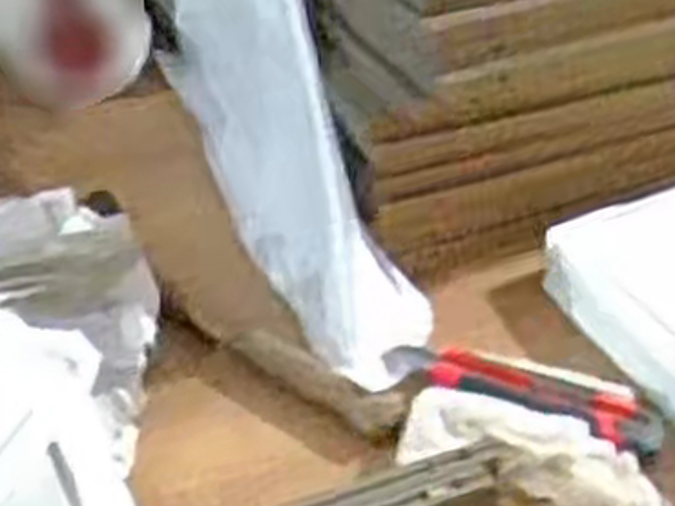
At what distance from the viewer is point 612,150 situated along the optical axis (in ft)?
2.97

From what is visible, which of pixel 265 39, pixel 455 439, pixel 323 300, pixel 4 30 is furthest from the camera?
pixel 4 30

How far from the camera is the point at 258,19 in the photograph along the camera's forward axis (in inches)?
36.87

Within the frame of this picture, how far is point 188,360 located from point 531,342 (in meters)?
0.22

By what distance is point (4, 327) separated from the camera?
2.485ft

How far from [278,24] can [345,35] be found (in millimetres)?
81

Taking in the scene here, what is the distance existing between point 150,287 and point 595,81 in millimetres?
312

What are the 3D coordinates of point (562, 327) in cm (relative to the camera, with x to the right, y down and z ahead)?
(14.5, 4.8, 86.4)

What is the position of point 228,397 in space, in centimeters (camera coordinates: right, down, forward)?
(-6.3, 8.3, 78.4)

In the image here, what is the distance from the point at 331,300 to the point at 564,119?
19.6 cm

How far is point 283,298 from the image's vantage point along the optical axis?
34.03 inches

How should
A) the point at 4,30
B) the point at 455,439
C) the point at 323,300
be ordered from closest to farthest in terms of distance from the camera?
the point at 455,439 → the point at 323,300 → the point at 4,30

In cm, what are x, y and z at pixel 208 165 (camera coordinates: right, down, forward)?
(-9.4, -6.4, 100.2)

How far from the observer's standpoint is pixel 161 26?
1.08 m

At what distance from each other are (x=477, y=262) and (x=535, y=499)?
219 millimetres

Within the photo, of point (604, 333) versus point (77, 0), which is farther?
point (77, 0)

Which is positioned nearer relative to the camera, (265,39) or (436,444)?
(436,444)

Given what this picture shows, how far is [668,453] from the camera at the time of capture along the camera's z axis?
0.77m

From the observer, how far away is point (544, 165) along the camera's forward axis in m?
0.89

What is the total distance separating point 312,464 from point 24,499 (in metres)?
0.17

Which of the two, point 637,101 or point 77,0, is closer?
point 637,101

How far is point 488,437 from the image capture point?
73.2 cm

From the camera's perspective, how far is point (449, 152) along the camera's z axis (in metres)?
0.85
